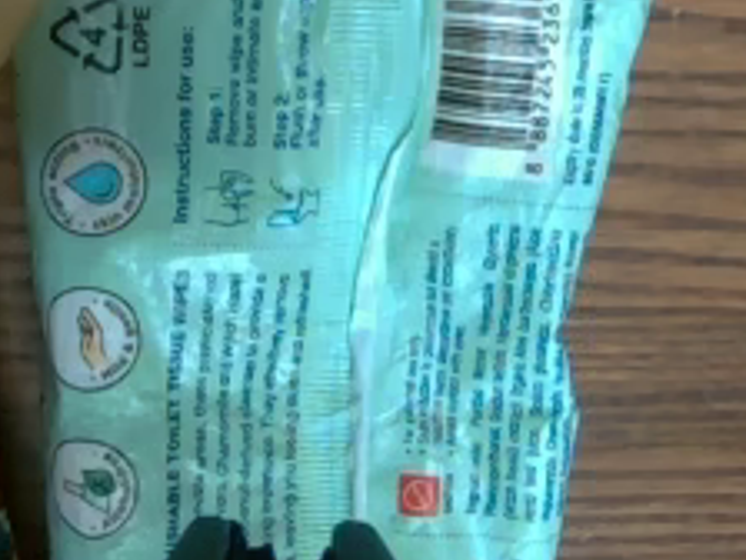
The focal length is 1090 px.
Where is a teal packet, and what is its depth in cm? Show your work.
Pixel: (331, 41)
Edge pixels: (36, 287), (569, 306)
Apparent span = √((569 - 36)² + (306 - 287)²) = 533 px
Real span ≈ 6.4 cm
Distance = focal length · real span / apparent span = 1090 · 6.4 / 533 = 13.1 cm
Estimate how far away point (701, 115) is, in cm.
15.8
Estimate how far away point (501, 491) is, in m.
0.14
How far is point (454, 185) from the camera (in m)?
0.13
